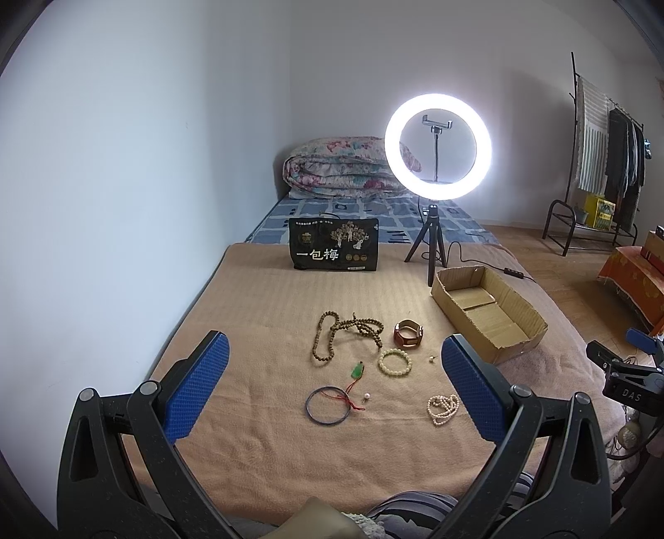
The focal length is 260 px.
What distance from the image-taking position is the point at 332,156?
1.253 meters

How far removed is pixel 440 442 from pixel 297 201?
1270 millimetres

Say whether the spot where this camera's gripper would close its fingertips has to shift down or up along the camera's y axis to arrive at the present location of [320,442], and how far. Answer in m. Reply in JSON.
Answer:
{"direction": "down", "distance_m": 0.225}

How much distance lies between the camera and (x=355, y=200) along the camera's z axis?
134.2cm

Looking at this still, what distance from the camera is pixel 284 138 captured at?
4.762ft

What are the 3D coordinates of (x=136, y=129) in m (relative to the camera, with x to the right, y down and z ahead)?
(-0.374, -0.252, 0.328)

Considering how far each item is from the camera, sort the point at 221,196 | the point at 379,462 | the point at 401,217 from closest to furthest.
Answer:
the point at 379,462 → the point at 221,196 → the point at 401,217

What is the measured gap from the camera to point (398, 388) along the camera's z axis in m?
0.375

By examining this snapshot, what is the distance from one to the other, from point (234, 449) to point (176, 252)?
0.441m

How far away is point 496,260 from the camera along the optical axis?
28.83 inches

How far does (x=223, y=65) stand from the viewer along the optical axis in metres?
0.589

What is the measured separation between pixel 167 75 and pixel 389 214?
1.018m

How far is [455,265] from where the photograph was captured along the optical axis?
71.0 cm

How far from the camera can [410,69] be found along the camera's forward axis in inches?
53.32

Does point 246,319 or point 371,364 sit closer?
point 371,364

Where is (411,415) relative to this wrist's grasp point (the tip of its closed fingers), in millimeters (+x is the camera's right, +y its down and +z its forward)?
(122, 203, 198)

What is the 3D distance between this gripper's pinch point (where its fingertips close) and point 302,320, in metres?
0.414

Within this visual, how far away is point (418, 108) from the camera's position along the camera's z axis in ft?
1.532

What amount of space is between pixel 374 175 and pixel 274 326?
106.8 centimetres

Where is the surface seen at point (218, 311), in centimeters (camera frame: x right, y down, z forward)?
(-26.7, 11.6, 54.5)

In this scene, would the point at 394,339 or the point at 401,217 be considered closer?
the point at 394,339

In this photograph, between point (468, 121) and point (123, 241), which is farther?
point (468, 121)

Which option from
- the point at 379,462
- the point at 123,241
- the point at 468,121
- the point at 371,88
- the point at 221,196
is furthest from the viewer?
the point at 371,88

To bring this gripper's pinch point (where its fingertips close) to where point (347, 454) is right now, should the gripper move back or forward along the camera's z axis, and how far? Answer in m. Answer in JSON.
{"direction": "forward", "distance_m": 0.151}

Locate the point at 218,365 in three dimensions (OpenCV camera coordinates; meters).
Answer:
(-0.049, 0.044, 0.095)

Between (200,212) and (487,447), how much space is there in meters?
0.805

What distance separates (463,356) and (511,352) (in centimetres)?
40.4
